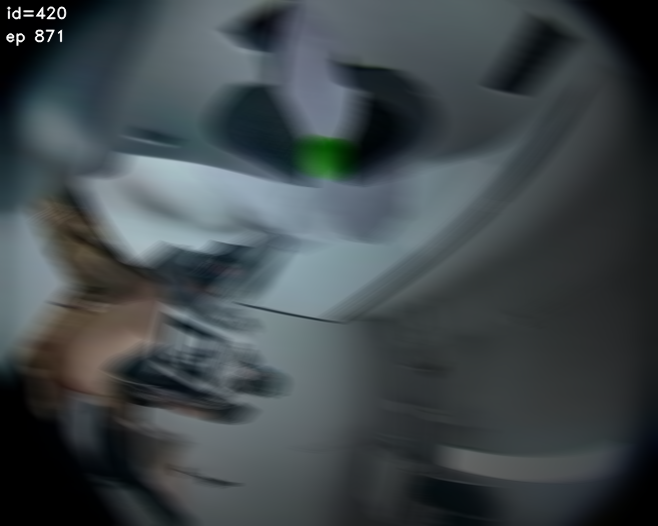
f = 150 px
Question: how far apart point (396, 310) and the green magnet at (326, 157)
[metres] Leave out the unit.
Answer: 2.20

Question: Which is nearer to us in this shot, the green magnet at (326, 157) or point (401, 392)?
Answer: green magnet at (326, 157)

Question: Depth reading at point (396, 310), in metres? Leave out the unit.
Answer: 1.96

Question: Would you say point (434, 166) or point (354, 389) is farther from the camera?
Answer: point (354, 389)

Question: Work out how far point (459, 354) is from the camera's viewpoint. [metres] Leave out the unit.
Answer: 1.16

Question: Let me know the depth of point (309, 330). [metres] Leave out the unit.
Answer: 2.00

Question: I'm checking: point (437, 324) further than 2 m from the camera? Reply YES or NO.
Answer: NO

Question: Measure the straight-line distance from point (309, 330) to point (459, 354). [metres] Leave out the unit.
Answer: 1.79

